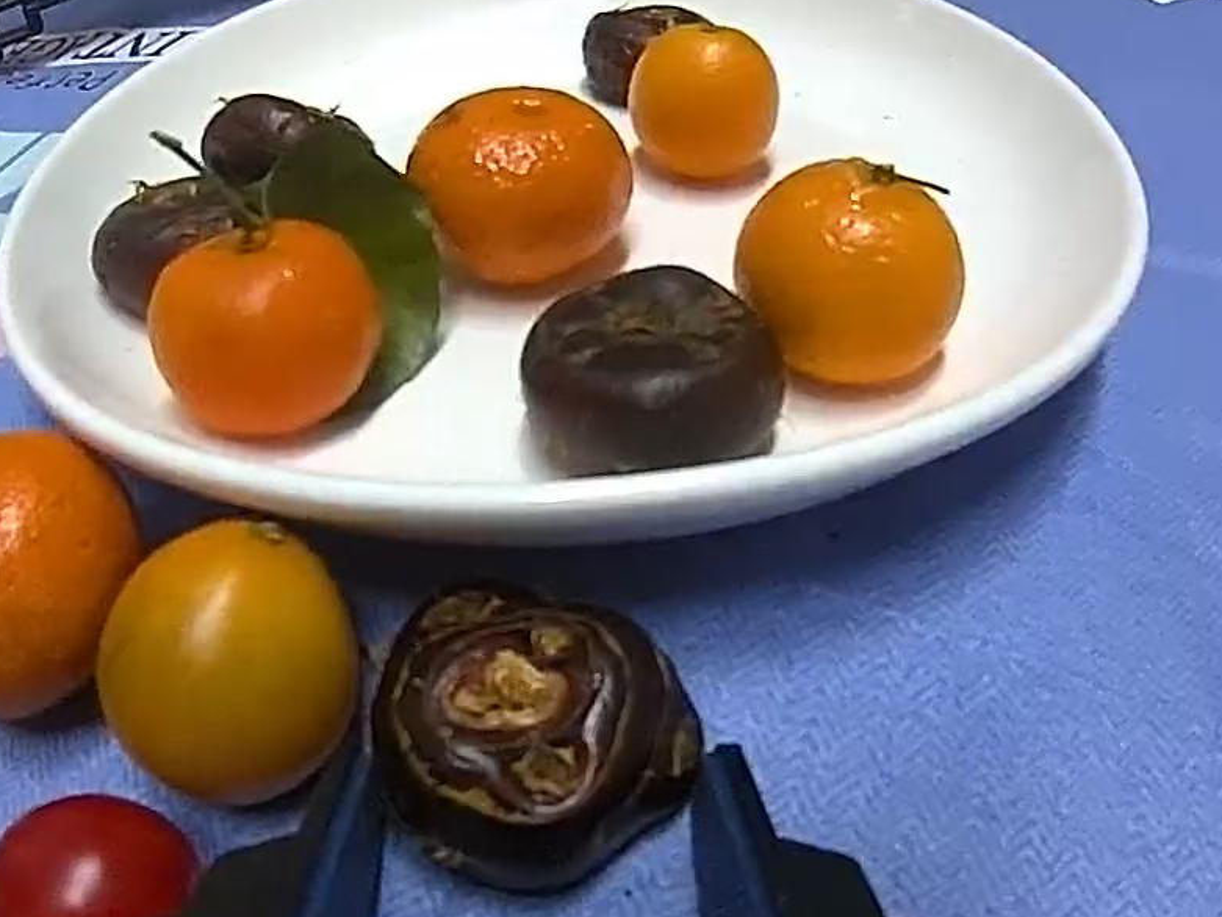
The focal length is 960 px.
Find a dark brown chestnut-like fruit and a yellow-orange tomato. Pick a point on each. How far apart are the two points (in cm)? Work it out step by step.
Dark brown chestnut-like fruit: at (535, 733), depth: about 11.4 cm
Yellow-orange tomato: at (232, 648), depth: about 11.3 cm
Gap across the image: about 3.8 cm
Depth gap = 11.4 - 11.3 = 0.1 cm
Distance = sqrt(gap across the image^2 + depth gap^2) = sqrt(3.8^2 + 0.1^2) = 3.8 cm
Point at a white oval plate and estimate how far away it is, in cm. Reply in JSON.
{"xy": [884, 69], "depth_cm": 23.7}
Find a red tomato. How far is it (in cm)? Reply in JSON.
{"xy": [93, 867], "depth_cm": 10.4}
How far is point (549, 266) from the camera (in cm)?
18.4
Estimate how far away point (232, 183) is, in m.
0.195
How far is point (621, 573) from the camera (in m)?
0.153
